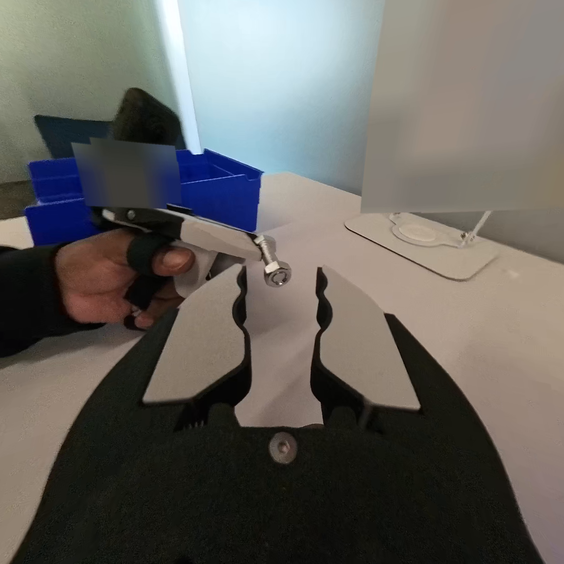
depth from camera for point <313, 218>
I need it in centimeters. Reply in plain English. Relative to the camera, point <313, 218> sits at a depth of 48.1 centimeters.
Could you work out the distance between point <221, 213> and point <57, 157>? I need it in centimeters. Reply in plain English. The real-world distance between point <221, 213> and point <57, 157> is approximately 86.5 centimeters.
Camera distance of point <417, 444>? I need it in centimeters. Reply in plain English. From the lens, point <417, 444> is about 5.3 centimeters away.
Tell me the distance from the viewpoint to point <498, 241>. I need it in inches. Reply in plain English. Point <498, 241> is at a depth of 17.4 inches.
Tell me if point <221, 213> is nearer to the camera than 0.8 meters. Yes.
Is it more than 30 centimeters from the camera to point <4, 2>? Yes.
